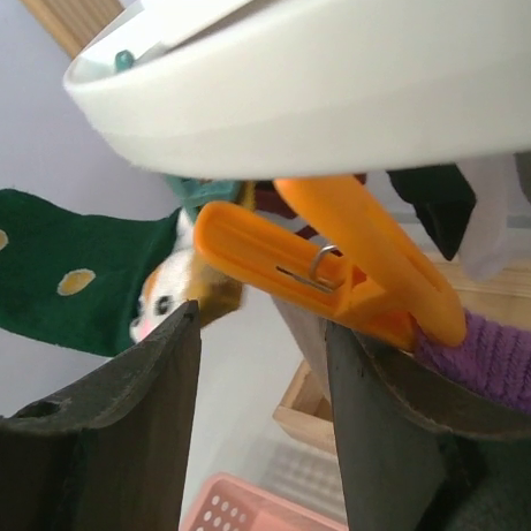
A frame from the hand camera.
To get the orange clip sliding toward the dark green fabric sock at (39,266), which side of it do I hit, left or right, camera view?
Answer:
right
Placing a thin print of this photo face down on a lightbox and looking down through the paper, which side would the orange clip appear on: left or right?
Answer:
left
To widen the gap between the purple sock at (493,364) and the dark green fabric sock at (39,266) by nudging only the dark green fabric sock at (39,266), which side of the dark green fabric sock at (39,266) do you touch, left or right, in the camera's view?
Answer:
right
If a ripple spread out evenly in all directions from the camera, which object would it pass second, the purple sock at (493,364) or the dark green fabric sock at (39,266)?
Answer:
the dark green fabric sock
Which of the orange clip or the dark green fabric sock at (39,266) could a straight wire from the camera reach using the shorter length?
Answer:
the orange clip
Hand placement for shoving the purple sock at (493,364) toward the gripper: right or left side of it, from the camera's view?
Answer:
right
